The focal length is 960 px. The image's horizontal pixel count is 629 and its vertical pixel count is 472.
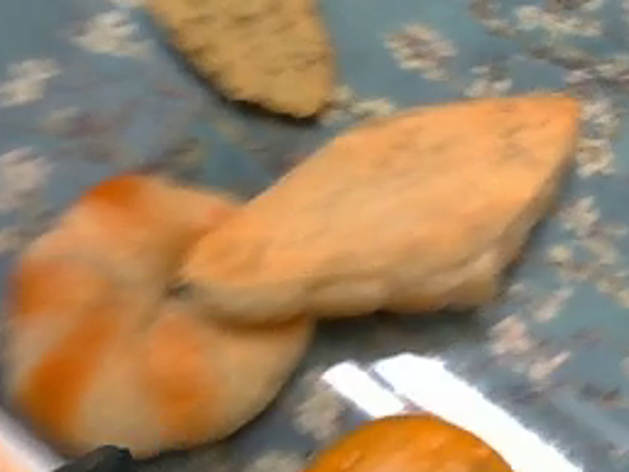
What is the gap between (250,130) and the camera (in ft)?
1.351

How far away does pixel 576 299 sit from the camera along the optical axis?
14.52 inches

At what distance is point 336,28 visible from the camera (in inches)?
16.76

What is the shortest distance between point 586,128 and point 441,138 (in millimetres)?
84

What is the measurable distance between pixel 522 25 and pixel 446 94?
46 millimetres

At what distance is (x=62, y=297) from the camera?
347mm

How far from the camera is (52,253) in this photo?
362 mm

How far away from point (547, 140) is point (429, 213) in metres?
0.056

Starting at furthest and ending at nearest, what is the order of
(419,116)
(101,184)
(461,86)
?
(461,86) > (101,184) > (419,116)

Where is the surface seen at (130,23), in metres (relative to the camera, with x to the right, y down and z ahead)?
(-0.077, -0.090, 0.438)

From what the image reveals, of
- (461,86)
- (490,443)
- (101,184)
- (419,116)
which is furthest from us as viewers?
(461,86)

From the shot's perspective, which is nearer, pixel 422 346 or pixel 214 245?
pixel 214 245

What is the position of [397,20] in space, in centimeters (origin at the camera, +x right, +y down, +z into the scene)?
(3.7, -9.1, 42.4)

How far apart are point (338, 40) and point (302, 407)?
0.159 meters

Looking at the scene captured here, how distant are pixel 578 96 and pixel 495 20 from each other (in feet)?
0.163

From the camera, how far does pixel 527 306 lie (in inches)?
14.58

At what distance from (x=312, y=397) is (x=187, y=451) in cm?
5.2

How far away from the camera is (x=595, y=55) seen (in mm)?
408

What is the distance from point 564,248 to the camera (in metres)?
0.377

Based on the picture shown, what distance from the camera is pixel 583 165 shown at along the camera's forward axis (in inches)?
15.35

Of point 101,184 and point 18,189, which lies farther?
point 18,189

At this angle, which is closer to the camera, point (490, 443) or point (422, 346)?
point (490, 443)

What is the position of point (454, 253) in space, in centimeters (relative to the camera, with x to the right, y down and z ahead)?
(4.7, 0.6, 32.4)
